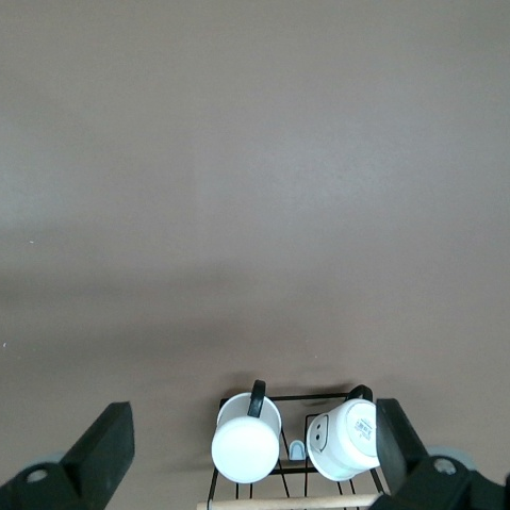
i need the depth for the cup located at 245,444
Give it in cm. ~51.2 centimetres
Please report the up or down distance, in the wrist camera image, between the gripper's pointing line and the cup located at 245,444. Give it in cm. down 21.3 centimetres
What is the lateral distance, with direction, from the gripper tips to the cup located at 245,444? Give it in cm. left 3.3 centimetres
